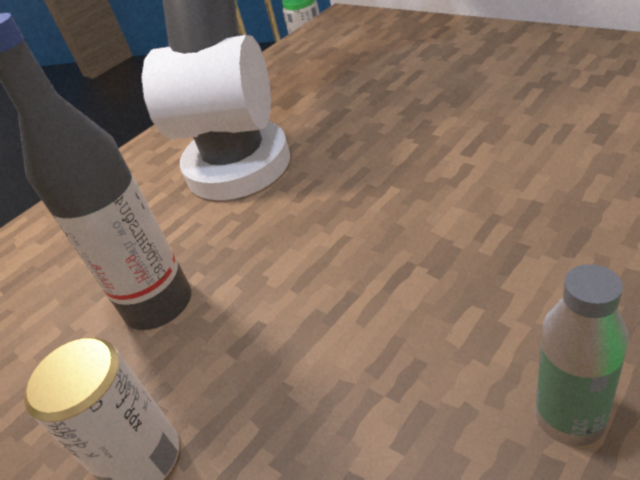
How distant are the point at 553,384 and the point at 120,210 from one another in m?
0.363

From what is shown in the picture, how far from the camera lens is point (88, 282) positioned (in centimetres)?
64.3

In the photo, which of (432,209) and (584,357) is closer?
(584,357)

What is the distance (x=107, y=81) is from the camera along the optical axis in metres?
3.258

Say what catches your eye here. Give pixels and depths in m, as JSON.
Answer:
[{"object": "bottle", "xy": [91, 193], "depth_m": 0.460}]

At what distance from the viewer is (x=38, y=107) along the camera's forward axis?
16.85 inches

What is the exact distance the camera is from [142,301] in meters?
0.542

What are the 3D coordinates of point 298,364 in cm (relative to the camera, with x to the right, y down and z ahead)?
(-1.9, 11.0, 50.0)

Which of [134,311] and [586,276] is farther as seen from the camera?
[134,311]

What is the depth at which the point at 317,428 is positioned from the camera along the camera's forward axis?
0.451 metres

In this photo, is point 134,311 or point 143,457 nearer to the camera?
point 143,457

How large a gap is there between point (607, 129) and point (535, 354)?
334 millimetres

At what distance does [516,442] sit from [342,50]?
726 mm

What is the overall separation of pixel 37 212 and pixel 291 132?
1.200ft

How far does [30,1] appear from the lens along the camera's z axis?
3.366 m

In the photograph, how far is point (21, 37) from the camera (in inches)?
16.06

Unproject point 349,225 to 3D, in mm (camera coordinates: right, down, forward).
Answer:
(32, -16, 623)

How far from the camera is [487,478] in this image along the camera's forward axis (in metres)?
0.396
